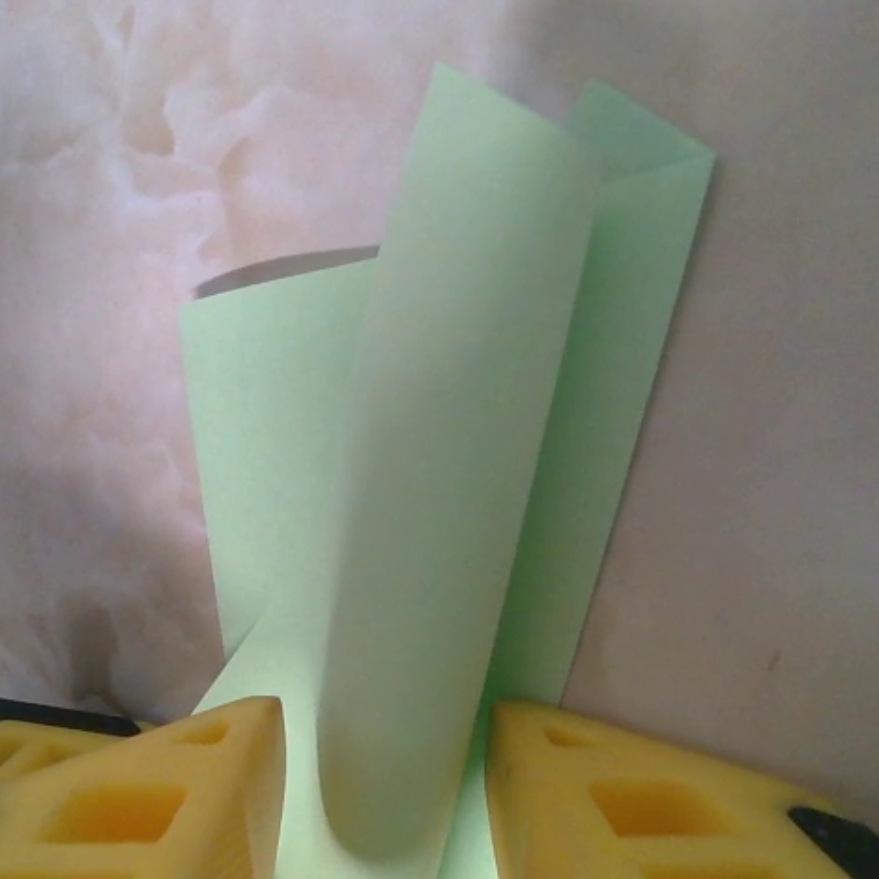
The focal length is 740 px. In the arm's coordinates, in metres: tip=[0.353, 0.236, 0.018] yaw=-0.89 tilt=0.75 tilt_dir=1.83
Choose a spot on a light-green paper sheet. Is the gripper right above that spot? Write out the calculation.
Light-green paper sheet: pixel (416, 412)
Going straight down, the gripper lands at: (394, 734)
Error right in the picture ~ 0.006 m
Error up in the picture ~ 0.042 m
Picture right, in the arm's axes = (cos(yaw), sin(yaw)) = (cos(-0.89), sin(-0.89)) = (0.629, -0.777)
Picture up, in the arm's axes = (-sin(yaw), cos(yaw)) = (0.777, 0.629)
Move = error right * picture right + error up * picture up = 0.006 * (0.629, -0.777) + 0.042 * (0.777, 0.629) = (0.036, 0.022) m
New position = tip + move = (0.353, 0.236) + (0.036, 0.022) = (0.389, 0.258) m
Distance to move = sqrt(0.036**2 + 0.022**2) = 0.042 m
Lined up (within 0.02 m)? 0.042 >= 0.02, so no
